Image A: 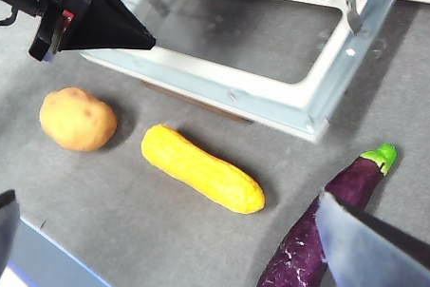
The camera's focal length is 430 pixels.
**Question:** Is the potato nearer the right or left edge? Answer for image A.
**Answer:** Left.

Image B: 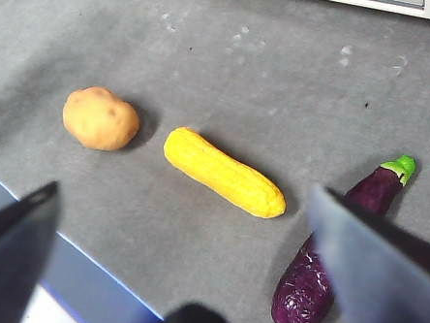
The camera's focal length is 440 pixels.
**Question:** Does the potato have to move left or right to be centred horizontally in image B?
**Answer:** Right.

